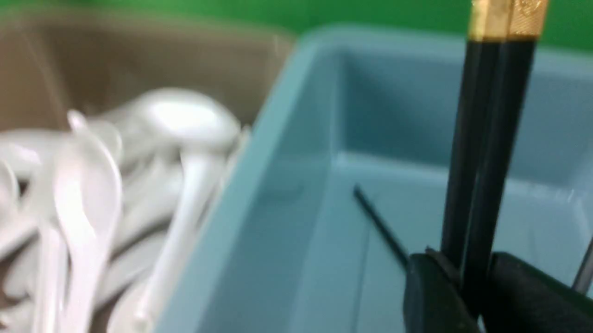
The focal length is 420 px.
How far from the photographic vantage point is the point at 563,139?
0.902 ft

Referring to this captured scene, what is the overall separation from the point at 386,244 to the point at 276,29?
6.56 inches

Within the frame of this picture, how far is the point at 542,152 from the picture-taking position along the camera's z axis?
0.286 meters

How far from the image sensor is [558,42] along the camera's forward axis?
0.830 feet

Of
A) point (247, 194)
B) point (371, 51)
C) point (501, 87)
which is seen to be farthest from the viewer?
point (371, 51)

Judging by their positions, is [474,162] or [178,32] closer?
[474,162]

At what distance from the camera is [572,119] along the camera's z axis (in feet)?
0.864

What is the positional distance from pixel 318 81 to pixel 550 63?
137 millimetres

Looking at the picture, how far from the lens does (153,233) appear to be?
0.258 m

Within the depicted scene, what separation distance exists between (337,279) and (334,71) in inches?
5.34

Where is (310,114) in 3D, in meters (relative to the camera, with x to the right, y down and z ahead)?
(0.003, -0.036, 0.250)

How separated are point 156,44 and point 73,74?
75mm

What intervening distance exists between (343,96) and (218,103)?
0.094 metres

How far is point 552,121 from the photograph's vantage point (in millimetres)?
268

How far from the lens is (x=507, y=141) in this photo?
7.8 centimetres

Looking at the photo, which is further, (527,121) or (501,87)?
(527,121)

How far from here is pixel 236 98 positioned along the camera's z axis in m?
0.308

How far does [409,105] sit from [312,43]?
7.9 centimetres

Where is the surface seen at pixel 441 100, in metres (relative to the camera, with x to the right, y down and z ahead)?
(0.089, -0.048, 0.276)

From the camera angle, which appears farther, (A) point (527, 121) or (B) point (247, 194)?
(A) point (527, 121)

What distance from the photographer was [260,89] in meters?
0.296

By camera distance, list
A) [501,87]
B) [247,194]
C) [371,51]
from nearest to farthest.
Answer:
[501,87] → [247,194] → [371,51]

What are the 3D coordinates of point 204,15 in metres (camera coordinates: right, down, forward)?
(-0.071, -0.112, 0.297)
